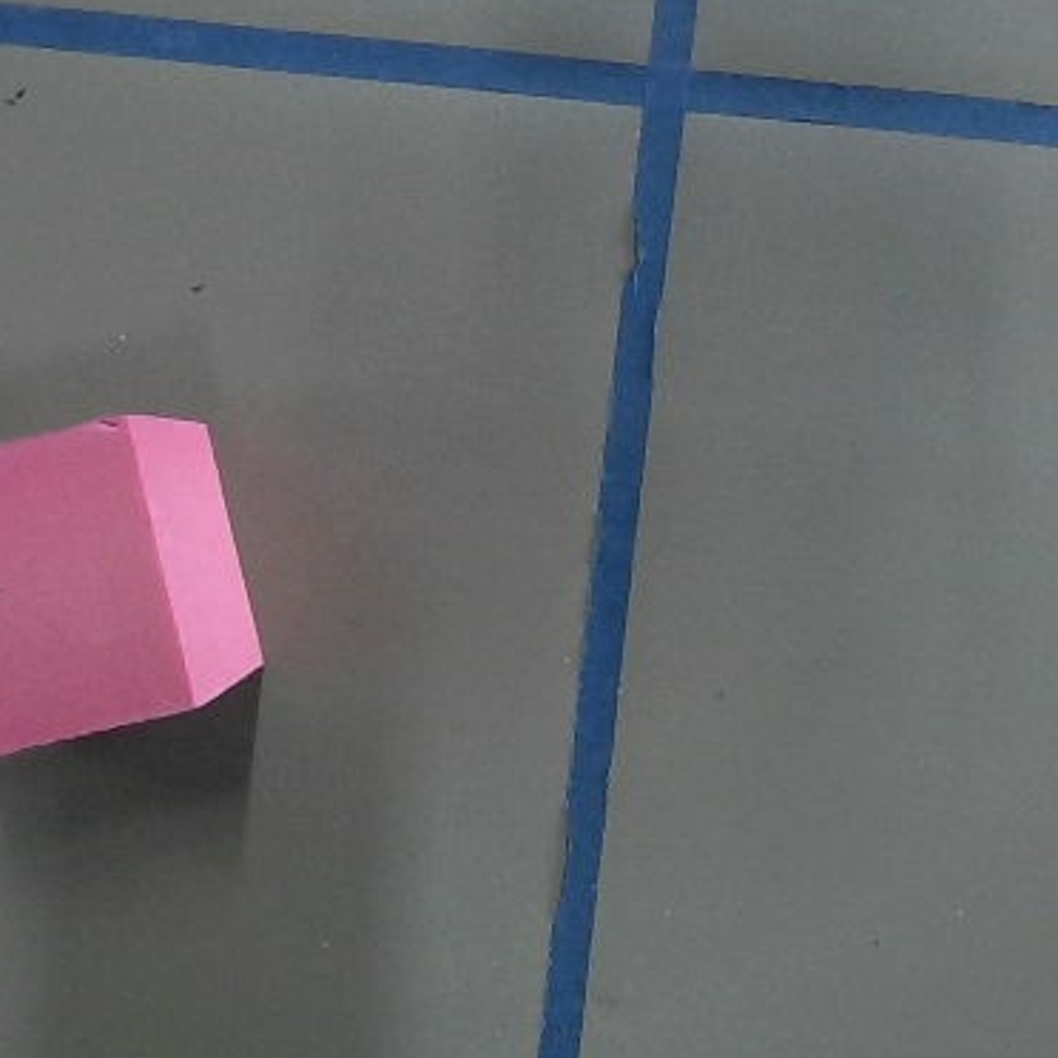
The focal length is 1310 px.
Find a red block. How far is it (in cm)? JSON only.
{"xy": [49, 587], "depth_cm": 26.7}
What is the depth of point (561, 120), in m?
0.322
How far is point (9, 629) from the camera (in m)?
0.268
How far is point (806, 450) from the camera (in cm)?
32.3
